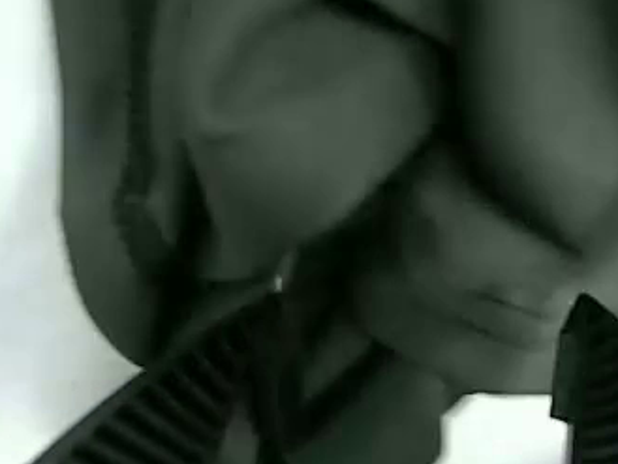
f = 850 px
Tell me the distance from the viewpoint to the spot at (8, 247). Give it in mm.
151 millimeters
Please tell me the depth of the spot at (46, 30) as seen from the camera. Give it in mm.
127 millimeters
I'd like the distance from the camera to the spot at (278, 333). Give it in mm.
127 millimeters
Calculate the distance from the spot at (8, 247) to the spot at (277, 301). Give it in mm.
52 millimeters
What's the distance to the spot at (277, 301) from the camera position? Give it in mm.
131 millimeters
